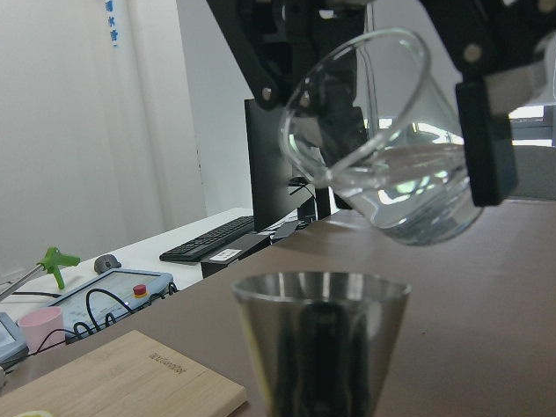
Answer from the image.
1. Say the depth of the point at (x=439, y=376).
~468mm
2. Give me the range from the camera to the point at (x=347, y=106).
~145mm
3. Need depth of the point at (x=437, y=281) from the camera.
~709mm
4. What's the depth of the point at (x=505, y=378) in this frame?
~452mm
